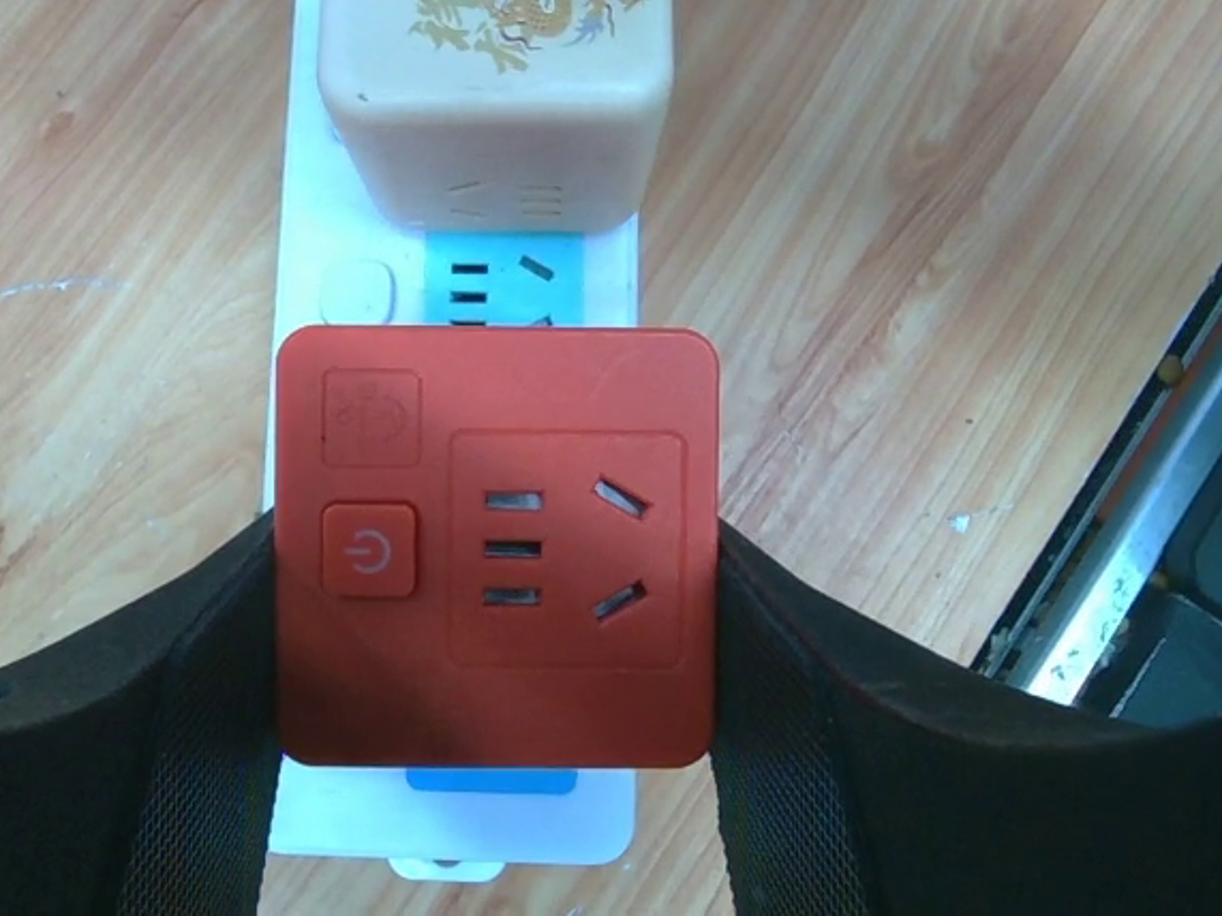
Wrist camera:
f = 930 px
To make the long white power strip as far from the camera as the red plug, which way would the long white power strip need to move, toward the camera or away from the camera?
toward the camera
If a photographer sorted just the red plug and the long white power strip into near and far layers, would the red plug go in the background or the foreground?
the foreground
